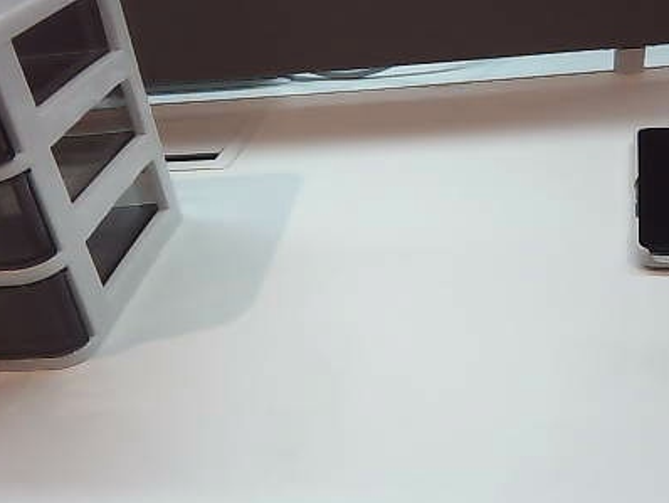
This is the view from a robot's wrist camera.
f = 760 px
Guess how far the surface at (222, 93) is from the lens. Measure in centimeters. Its depth is about 74.1 centimeters.
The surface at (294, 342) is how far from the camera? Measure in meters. 0.381 meters, roughly.
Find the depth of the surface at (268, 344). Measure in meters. 0.383 meters or so.
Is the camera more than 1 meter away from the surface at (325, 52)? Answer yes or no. No.
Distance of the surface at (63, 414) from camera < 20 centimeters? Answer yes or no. No.
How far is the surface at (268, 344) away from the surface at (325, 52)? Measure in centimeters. approx 36.0 centimeters
